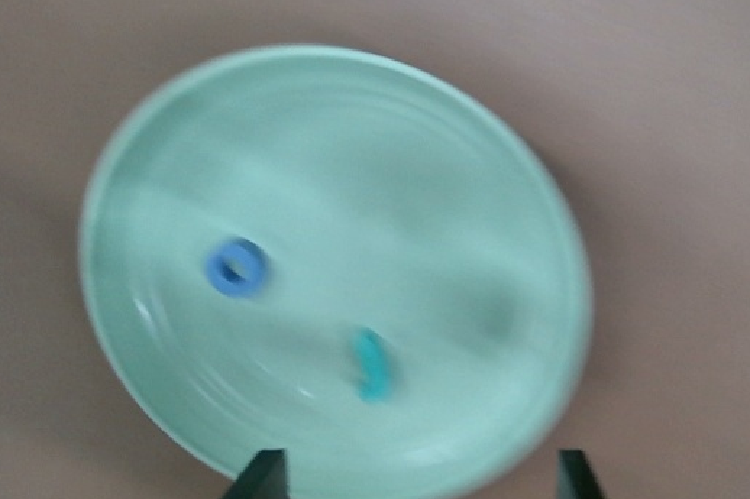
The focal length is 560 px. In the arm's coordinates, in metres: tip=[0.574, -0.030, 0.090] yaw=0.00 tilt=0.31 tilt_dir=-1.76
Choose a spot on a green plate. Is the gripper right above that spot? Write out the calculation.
Green plate: pixel (403, 222)
Spot straight below the gripper: (445, 323)
Gap right in the picture ≈ -0.016 m
Gap up in the picture ≈ 0.046 m
Picture right, in the arm's axes = (cos(yaw), sin(yaw)) = (cos(0.00), sin(0.00)) = (1.000, 0.000)
Picture up, in the arm's axes = (-sin(yaw), cos(yaw)) = (0.000, 1.000)
Move = gap right × picture right + gap up × picture up = -0.016 × (1.000, 0.000) + 0.046 × (0.000, 1.000) = (-0.016, 0.046) m
Goal = tip + move = (0.574, -0.030) + (-0.016, 0.046) = (0.558, 0.016) m
Length of the move = √((-0.016)² + 0.046²) = 0.049 m
Lined up (within 0.02 m)? 0.049 ≥ 0.02, so no
